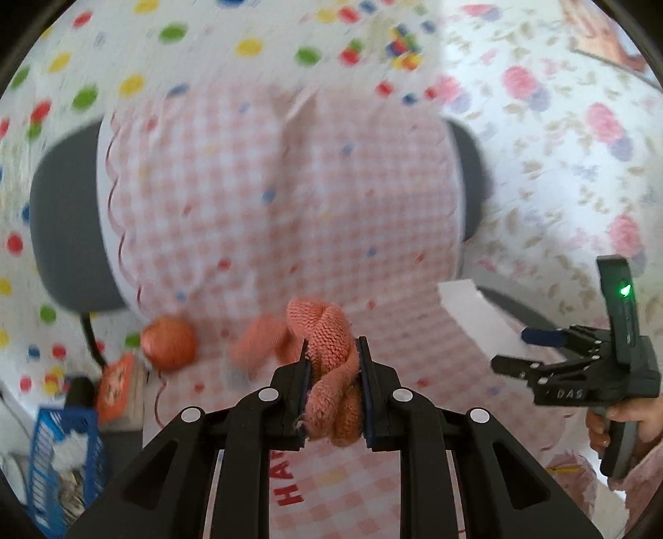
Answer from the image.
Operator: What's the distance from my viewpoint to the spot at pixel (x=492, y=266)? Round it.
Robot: 65 centimetres
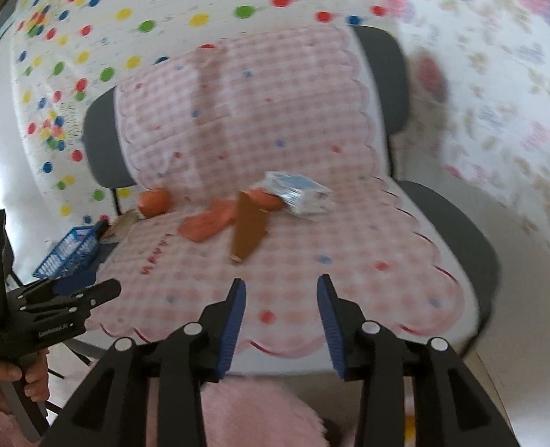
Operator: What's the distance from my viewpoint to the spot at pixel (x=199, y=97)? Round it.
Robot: 41 centimetres
